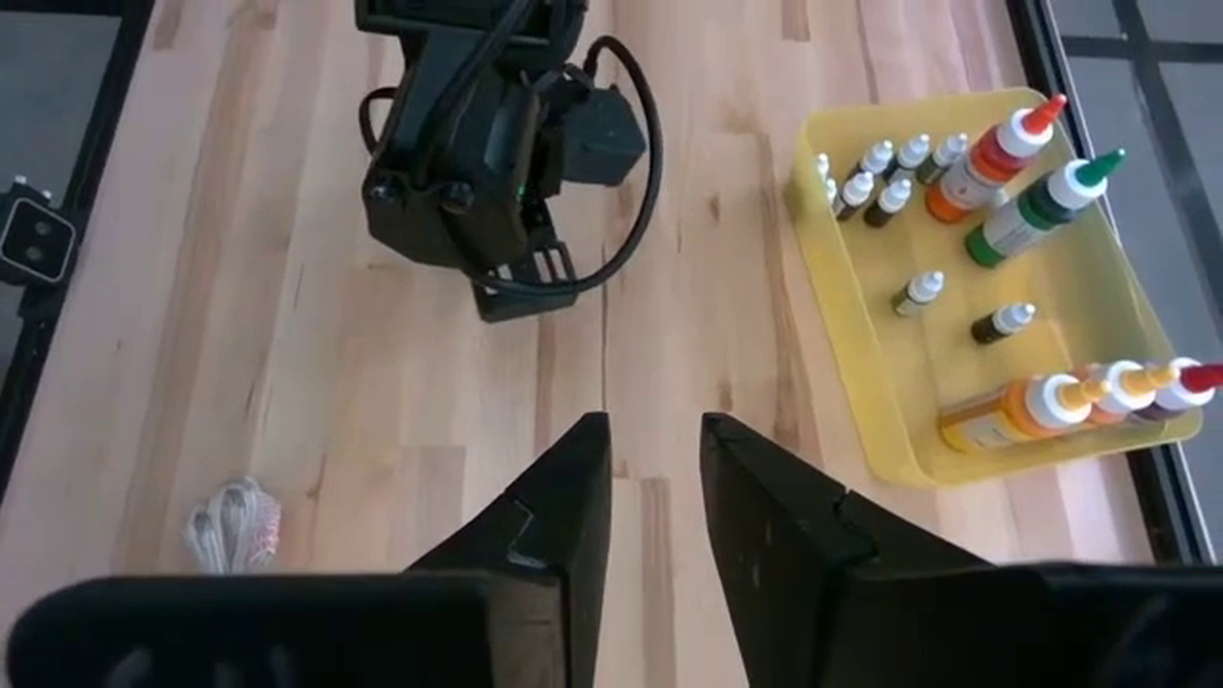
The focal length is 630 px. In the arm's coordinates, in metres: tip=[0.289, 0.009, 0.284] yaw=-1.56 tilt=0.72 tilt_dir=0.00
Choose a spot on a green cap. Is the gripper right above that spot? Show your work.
Green cap: pixel (1094, 172)
Going straight down, the gripper lands at: (619, 537)
Gap right in the picture ≈ 0.283 m
Gap up in the picture ≈ 0.201 m
Picture right, in the arm's axes = (cos(yaw), sin(yaw)) = (cos(-1.56), sin(-1.56)) = (0.011, -1.000)
Picture up, in the arm's axes = (-sin(yaw), cos(yaw)) = (1.000, 0.011)
Move = gap right × picture right + gap up × picture up = 0.283 × (0.011, -1.000) + 0.201 × (1.000, 0.011) = (0.204, -0.281) m
Target = tip + move = (0.289, 0.009) + (0.204, -0.281) = (0.493, -0.272) m
Length of the move = √(0.204² + (-0.281)²) = 0.347 m
Lined up (within 0.02 m)? 0.347 ≥ 0.02, so no
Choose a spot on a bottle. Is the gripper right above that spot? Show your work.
Bottle: pixel (1059, 197)
Going straight down, the gripper lands at: (619, 537)
Gap right in the picture ≈ 0.274 m
Gap up in the picture ≈ 0.196 m
Picture right, in the arm's axes = (cos(yaw), sin(yaw)) = (cos(-1.56), sin(-1.56)) = (0.011, -1.000)
Picture up, in the arm's axes = (-sin(yaw), cos(yaw)) = (1.000, 0.011)
Move = gap right × picture right + gap up × picture up = 0.274 × (0.011, -1.000) + 0.196 × (1.000, 0.011) = (0.199, -0.272) m
Target = tip + move = (0.289, 0.009) + (0.199, -0.272) = (0.488, -0.263) m
Length of the move = √(0.199² + (-0.272)²) = 0.337 m
Lined up (within 0.02 m)? 0.337 ≥ 0.02, so no
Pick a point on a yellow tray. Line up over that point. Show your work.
Yellow tray: pixel (914, 365)
Going straight down, the gripper lands at: (619, 537)
Gap right in the picture ≈ 0.207 m
Gap up in the picture ≈ 0.114 m
Picture right, in the arm's axes = (cos(yaw), sin(yaw)) = (cos(-1.56), sin(-1.56)) = (0.011, -1.000)
Picture up, in the arm's axes = (-sin(yaw), cos(yaw)) = (1.000, 0.011)
Move = gap right × picture right + gap up × picture up = 0.207 × (0.011, -1.000) + 0.114 × (1.000, 0.011) = (0.116, -0.206) m
Target = tip + move = (0.289, 0.009) + (0.116, -0.206) = (0.405, -0.197) m
Length of the move = √(0.116² + (-0.206)²) = 0.236 m
Lined up before moving (within 0.02 m)? 0.236 ≥ 0.02, so no
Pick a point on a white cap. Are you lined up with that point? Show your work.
White cap: pixel (893, 197)
Going straight down, the gripper lands at: (619, 537)
Gap right in the picture ≈ 0.192 m
Gap up in the picture ≈ 0.224 m
Picture right, in the arm's axes = (cos(yaw), sin(yaw)) = (cos(-1.56), sin(-1.56)) = (0.011, -1.000)
Picture up, in the arm's axes = (-sin(yaw), cos(yaw)) = (1.000, 0.011)
Move = gap right × picture right + gap up × picture up = 0.192 × (0.011, -1.000) + 0.224 × (1.000, 0.011) = (0.226, -0.190) m
Target = tip + move = (0.289, 0.009) + (0.226, -0.190) = (0.515, -0.181) m
Length of the move = √(0.226² + (-0.190)²) = 0.295 m
Lined up (within 0.02 m)? 0.295 ≥ 0.02, so no
